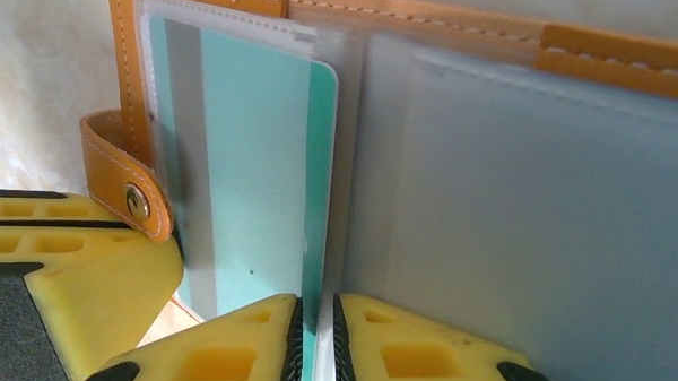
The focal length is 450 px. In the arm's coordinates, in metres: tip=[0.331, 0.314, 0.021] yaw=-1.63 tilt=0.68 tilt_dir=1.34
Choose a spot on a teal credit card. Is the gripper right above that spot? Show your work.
Teal credit card: pixel (254, 165)
Spot straight below the gripper: (319, 315)
Offset right in the image ≈ -0.015 m
Offset up in the image ≈ 0.030 m
Image right, in the arm's axes = (cos(yaw), sin(yaw)) = (cos(-1.63), sin(-1.63)) = (-0.059, -0.998)
Image up, in the arm's axes = (-sin(yaw), cos(yaw)) = (0.998, -0.059)
Move = offset right · image right + offset up · image up = -0.015 · (-0.059, -0.998) + 0.030 · (0.998, -0.059) = (0.031, 0.013) m
Target = tip + move = (0.331, 0.314) + (0.031, 0.013) = (0.362, 0.327) m
Length of the move = √(0.031² + 0.013²) = 0.034 m
Lined up (within 0.02 m)? 0.034 ≥ 0.02, so no
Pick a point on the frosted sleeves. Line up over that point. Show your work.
Frosted sleeves: pixel (520, 211)
Spot straight below the gripper: (319, 315)
Offset right in the image ≈ 0.035 m
Offset up in the image ≈ 0.034 m
Image right, in the arm's axes = (cos(yaw), sin(yaw)) = (cos(-1.63), sin(-1.63)) = (-0.059, -0.998)
Image up, in the arm's axes = (-sin(yaw), cos(yaw)) = (0.998, -0.059)
Move = offset right · image right + offset up · image up = 0.035 · (-0.059, -0.998) + 0.034 · (0.998, -0.059) = (0.032, -0.037) m
Target = tip + move = (0.331, 0.314) + (0.032, -0.037) = (0.363, 0.277) m
Length of the move = √(0.032² + (-0.037)²) = 0.049 m
Lined up to begin with (within 0.02 m)? 0.049 ≥ 0.02, so no
